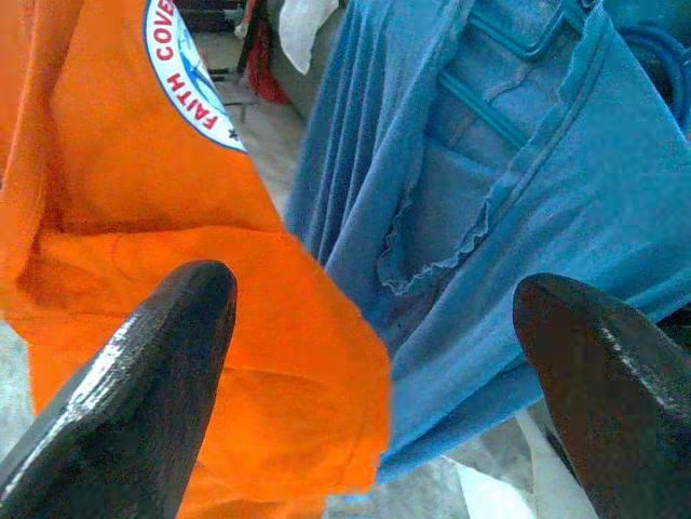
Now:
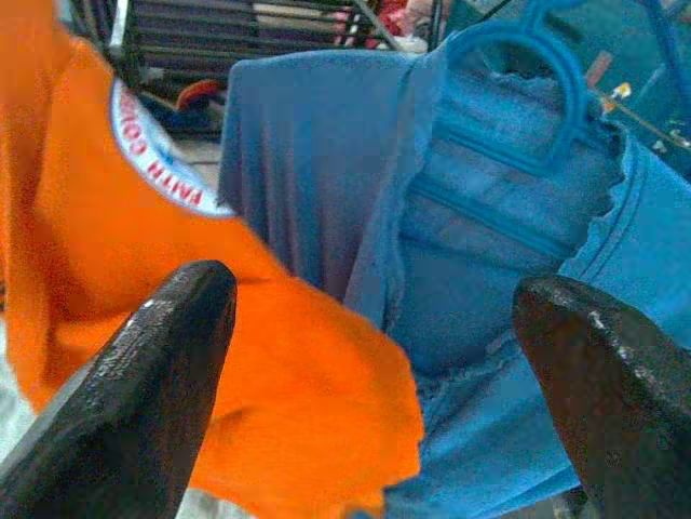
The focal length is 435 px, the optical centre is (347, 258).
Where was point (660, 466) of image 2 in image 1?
on the gripper
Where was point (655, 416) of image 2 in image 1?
on the gripper
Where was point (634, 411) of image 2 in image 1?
on the gripper
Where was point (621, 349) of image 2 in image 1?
on the gripper
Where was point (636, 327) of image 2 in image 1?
on the gripper
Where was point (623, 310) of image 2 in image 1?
on the gripper
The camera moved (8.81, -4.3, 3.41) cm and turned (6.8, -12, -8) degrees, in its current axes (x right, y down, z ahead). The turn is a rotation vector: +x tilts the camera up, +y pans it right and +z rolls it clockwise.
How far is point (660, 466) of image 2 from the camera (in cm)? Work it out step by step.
Match in image 1: it moves with the camera, so can't triangulate
Estimated depth ≈ 6.0 cm
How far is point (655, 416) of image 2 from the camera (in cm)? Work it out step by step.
Match in image 1: it moves with the camera, so can't triangulate
Estimated depth ≈ 5.9 cm
